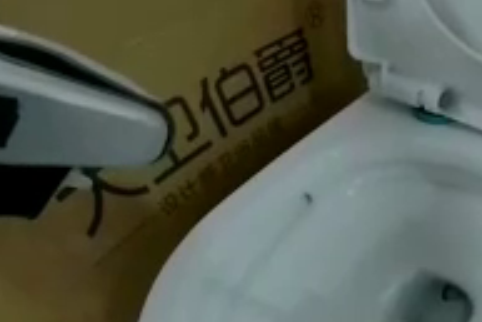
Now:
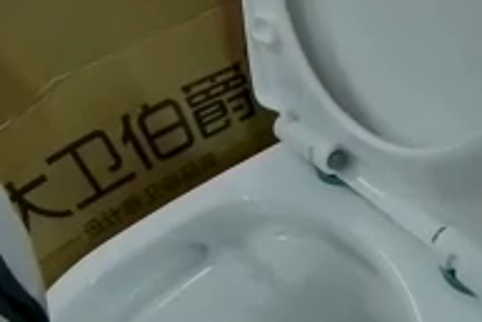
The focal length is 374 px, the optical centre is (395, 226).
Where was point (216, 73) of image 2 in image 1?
[282, 38]
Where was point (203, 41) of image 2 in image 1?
[274, 5]
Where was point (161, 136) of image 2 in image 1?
[235, 100]
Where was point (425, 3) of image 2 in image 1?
out of view
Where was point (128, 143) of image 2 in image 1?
[206, 109]
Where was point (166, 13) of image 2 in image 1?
out of view
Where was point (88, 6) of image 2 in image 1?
out of view
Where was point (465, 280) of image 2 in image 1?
out of view
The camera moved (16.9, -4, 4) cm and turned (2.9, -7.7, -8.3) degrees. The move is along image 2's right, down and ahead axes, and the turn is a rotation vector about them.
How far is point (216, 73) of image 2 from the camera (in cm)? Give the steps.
Same point in image 1: (282, 38)
Lens distortion: too large to triangulate
Depth by eye ~ 40.6 cm
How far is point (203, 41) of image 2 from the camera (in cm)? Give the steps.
Same point in image 1: (274, 5)
Lens distortion: too large to triangulate
Depth by eye ~ 37.6 cm
